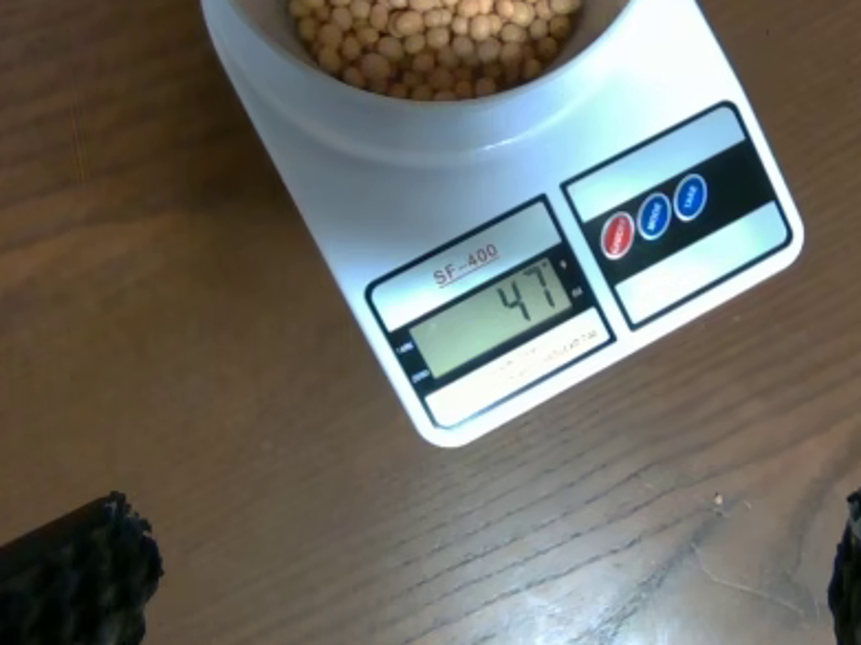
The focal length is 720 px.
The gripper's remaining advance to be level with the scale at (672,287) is 0.15 metres.
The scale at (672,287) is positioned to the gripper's right.
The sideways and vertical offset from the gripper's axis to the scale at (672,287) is 0.06 metres to the right and 0.03 metres down.
